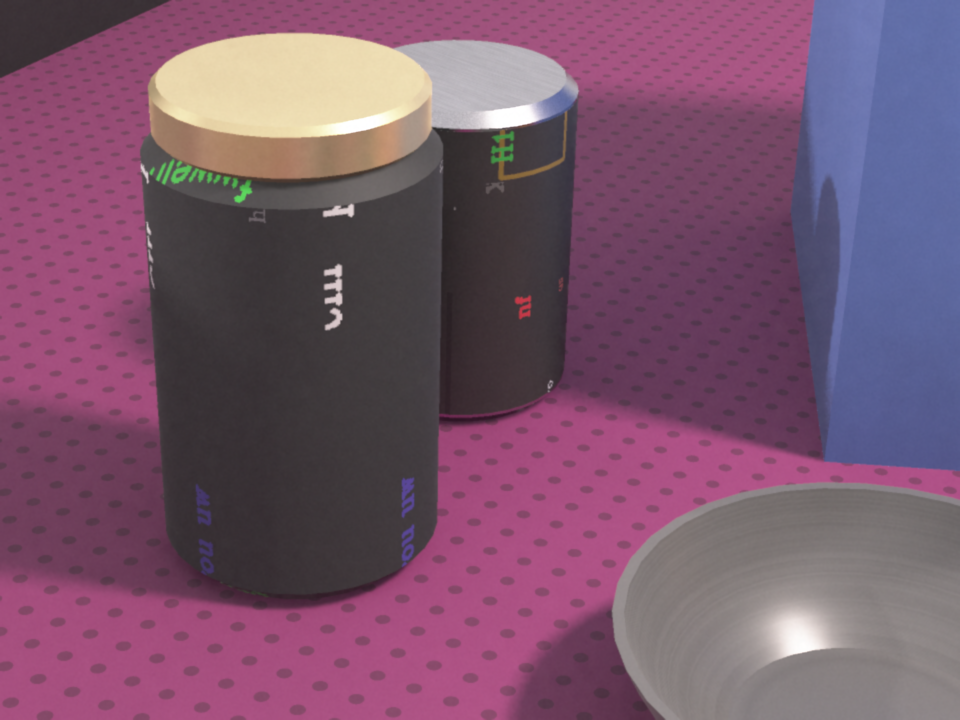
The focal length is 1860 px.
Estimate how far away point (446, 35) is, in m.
0.96
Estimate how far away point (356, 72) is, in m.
0.50
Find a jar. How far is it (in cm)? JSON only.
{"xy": [295, 309], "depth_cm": 48.1}
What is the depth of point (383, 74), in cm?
49.6
